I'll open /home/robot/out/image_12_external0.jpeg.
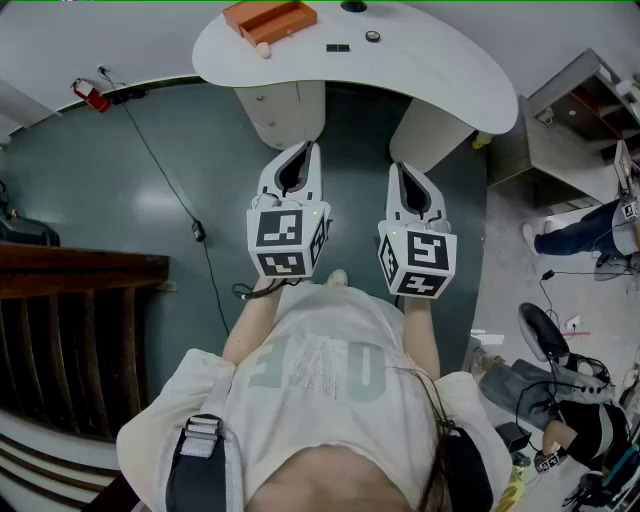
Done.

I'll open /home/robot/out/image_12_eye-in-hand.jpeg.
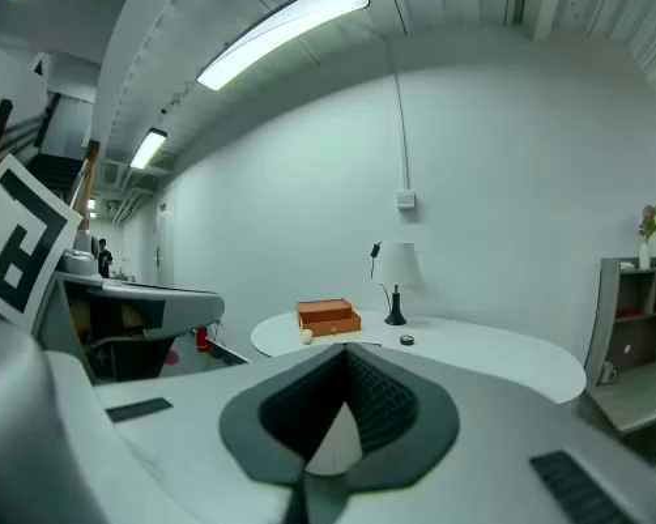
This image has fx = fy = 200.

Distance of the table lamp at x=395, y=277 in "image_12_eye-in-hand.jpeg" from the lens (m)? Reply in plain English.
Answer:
The estimated depth of the table lamp at x=395, y=277 in "image_12_eye-in-hand.jpeg" from the camera is 0.777 m.
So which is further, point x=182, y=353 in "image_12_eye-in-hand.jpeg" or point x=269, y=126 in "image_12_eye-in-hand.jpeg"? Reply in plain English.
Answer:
Of point x=182, y=353 in "image_12_eye-in-hand.jpeg" and point x=269, y=126 in "image_12_eye-in-hand.jpeg", the camera is farther from point x=182, y=353 in "image_12_eye-in-hand.jpeg".
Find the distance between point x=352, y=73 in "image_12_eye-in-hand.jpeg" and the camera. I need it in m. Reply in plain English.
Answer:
Point x=352, y=73 in "image_12_eye-in-hand.jpeg" is at a depth of 0.934 m.
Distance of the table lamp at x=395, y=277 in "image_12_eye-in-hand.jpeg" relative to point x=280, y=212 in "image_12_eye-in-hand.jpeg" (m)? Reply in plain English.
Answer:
The real-world distance between point x=280, y=212 in "image_12_eye-in-hand.jpeg" and the table lamp at x=395, y=277 in "image_12_eye-in-hand.jpeg" is approximately 0.924 m.
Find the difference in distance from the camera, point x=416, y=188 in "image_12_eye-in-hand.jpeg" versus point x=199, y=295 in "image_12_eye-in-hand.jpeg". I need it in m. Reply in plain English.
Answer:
With point x=199, y=295 in "image_12_eye-in-hand.jpeg" set to zero depth, point x=416, y=188 in "image_12_eye-in-hand.jpeg" sits at 0.700 m.
